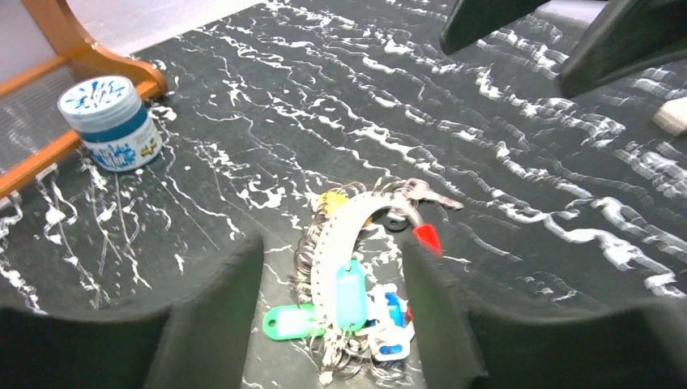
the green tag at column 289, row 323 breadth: 2.2 centimeters
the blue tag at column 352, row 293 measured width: 2.0 centimeters
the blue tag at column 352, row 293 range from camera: 23.8 centimeters
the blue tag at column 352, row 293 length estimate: 4.9 centimeters
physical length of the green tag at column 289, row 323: 3.5 centimeters
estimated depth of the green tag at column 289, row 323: 23.8 centimeters
